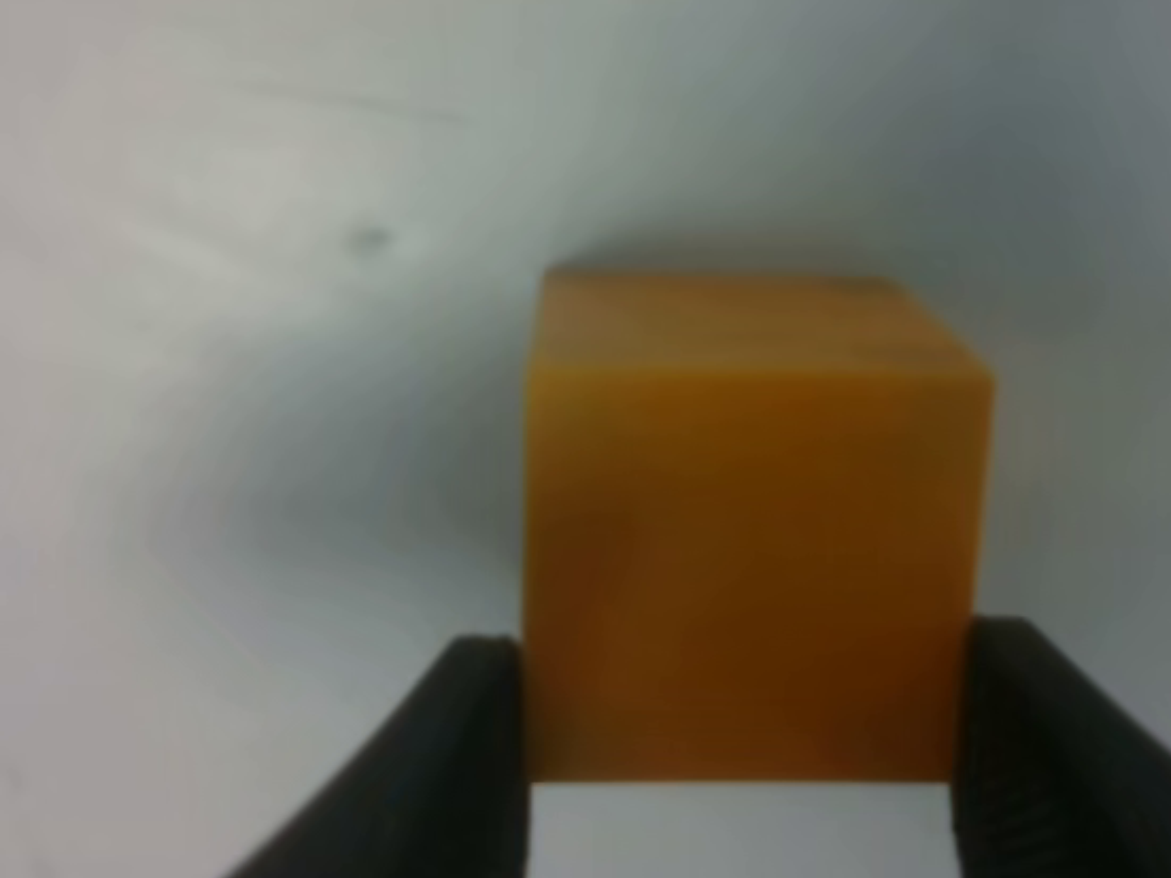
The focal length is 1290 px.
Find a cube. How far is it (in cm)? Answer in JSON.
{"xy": [753, 547], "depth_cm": 11.2}
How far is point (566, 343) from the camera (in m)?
0.114
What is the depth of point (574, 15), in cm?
13.6
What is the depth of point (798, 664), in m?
0.115
